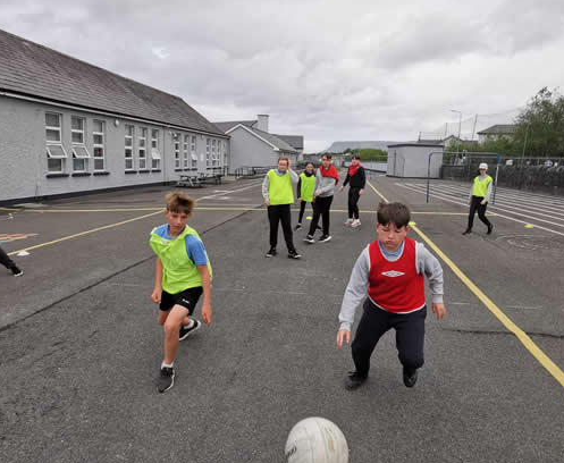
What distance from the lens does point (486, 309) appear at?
18.2 feet

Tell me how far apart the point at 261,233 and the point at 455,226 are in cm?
625

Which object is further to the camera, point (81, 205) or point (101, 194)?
point (101, 194)

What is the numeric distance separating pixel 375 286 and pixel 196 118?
41.6m

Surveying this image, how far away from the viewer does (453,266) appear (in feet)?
26.0

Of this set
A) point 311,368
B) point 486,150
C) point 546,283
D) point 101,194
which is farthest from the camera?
point 486,150

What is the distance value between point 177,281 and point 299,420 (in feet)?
5.34

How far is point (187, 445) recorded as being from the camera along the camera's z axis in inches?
113

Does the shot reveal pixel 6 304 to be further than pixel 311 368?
Yes

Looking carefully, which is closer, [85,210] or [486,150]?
[85,210]

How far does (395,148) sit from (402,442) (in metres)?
50.8

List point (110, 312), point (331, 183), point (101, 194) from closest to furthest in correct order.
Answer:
point (110, 312) < point (331, 183) < point (101, 194)

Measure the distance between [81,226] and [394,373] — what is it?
10.7 metres

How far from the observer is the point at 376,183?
37.2m

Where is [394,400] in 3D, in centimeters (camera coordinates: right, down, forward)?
(95, 142, 344)

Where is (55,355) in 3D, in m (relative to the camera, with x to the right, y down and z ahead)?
(-2.26, 1.24, 4.21)

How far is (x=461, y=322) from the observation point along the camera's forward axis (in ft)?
16.6

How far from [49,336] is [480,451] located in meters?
4.37

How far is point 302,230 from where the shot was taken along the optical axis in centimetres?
1168

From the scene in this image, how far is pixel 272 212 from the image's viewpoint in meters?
8.27

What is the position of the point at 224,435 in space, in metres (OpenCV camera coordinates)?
(-0.41, 1.47, 2.98)

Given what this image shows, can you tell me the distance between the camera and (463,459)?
2.71 meters

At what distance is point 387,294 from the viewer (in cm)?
333
